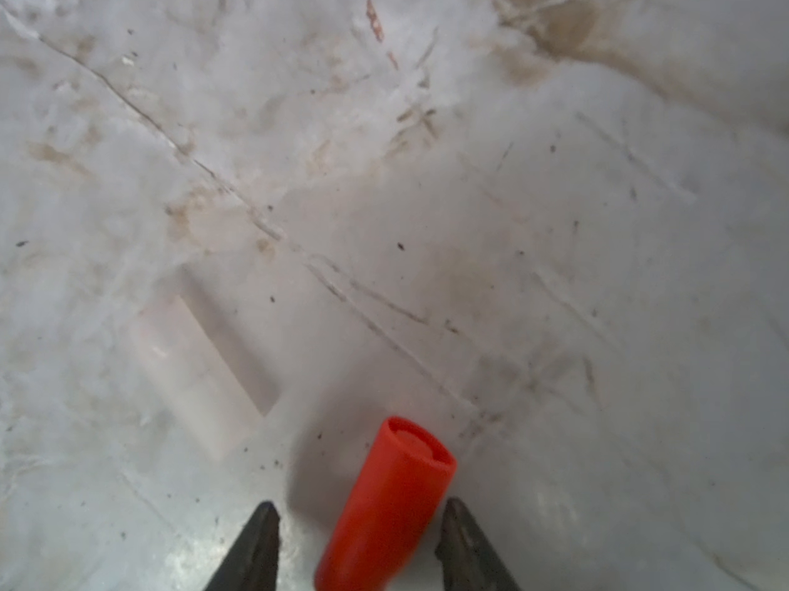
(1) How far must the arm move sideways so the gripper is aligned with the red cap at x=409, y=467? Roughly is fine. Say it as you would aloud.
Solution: one centimetre to the right
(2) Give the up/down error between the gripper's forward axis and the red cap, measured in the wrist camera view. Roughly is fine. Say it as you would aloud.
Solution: two centimetres up
